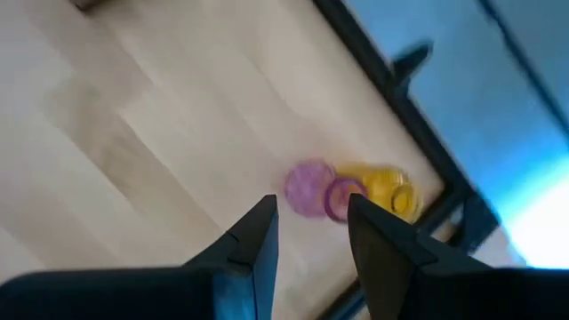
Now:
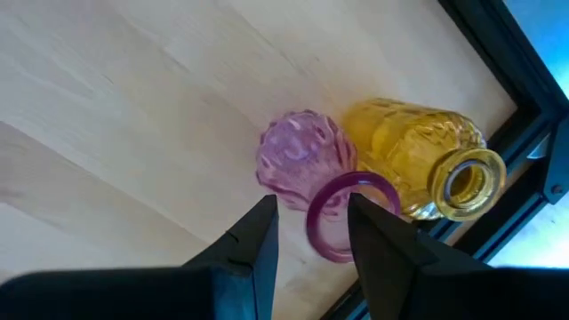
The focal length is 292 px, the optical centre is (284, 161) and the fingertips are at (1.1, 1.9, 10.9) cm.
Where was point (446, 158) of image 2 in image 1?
[392, 192]
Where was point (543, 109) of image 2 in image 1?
[455, 188]
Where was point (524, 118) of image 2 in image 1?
[448, 194]
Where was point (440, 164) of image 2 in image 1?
[389, 195]
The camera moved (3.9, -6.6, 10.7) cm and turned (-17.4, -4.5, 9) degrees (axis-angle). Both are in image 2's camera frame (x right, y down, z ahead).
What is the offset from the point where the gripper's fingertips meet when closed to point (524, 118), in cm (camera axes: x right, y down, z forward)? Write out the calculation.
Match in image 1: (448, 194)
Lens distortion: small
With the camera's turn undone = (448, 194) rotated by (17.4, 4.5, -9) degrees = (481, 74)
Parallax in y = 74 − 118 = -44 px
Pixels from centre = 74 − 161 = -87 px
Depth = (focal length × move down − pixels from centre × move ahead) / parallax = (292 × (-6.6) − (-87) × 10.7) / (-44) = (-1927.2 − (-930.9)) / (-44) = -996.3 / (-44) = 22.6 cm
Right of the camera ≈ 18.9 cm
Down from the camera ≈ -3.4 cm
From the fingertips = (right, down, depth) − fingertips = (18.9, -3.4, 22.6) − (1.1, 1.9, 10.9) = (17.8, -5.3, 11.7) cm
Is that point where the fingertips would close? no
